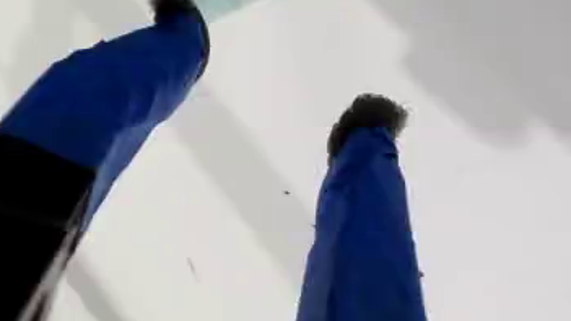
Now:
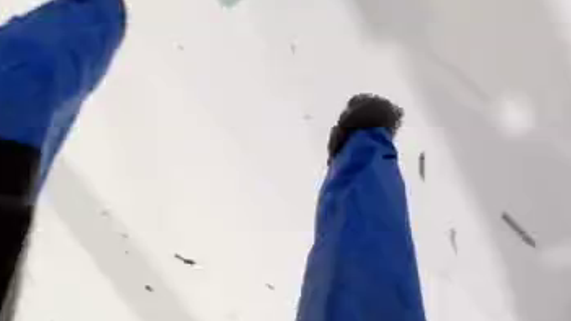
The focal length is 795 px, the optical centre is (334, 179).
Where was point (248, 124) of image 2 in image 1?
[494, 180]
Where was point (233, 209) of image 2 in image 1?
[463, 301]
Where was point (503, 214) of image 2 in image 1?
out of view
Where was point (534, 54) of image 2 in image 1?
out of view
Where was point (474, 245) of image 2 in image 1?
out of view
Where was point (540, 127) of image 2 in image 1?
out of view
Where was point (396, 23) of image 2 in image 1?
out of view
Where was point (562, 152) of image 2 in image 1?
out of view
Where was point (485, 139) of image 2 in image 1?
out of view
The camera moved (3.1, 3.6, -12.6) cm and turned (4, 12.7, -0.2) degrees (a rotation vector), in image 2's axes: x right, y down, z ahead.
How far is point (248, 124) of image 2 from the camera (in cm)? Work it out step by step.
In image 1: (494, 180)
Lens distortion: small
Corrected for the turn = (494, 180) rotated by (-4, -12.7, 0.2) degrees = (316, 236)
Disparity in y = 236 - 124 = 112 px
Pixels from centre = 236 - 179 = 57 px
Depth = (focal length * move down - pixels from centre * move ahead) / disparity = (795 * 3.6 - 57 * (-12.6)) / 112 = (2862 - (-718.2)) / 112 = 3580.2 / 112 = 32.0 cm
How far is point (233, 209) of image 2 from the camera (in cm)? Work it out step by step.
In image 1: (463, 301)
Lens distortion: small
Corrected for the turn = (463, 301) rotated by (-4, -12.7, 0.2) degrees = (286, 357)
Disparity in y = 357 - 209 = 148 px
Pixels from centre = 357 - 179 = 178 px
Depth = (focal length * move down - pixels from centre * move ahead) / disparity = (795 * 3.6 - 178 * (-12.6)) / 148 = (2862 - (-2242.8)) / 148 = 5104.8 / 148 = 34.5 cm
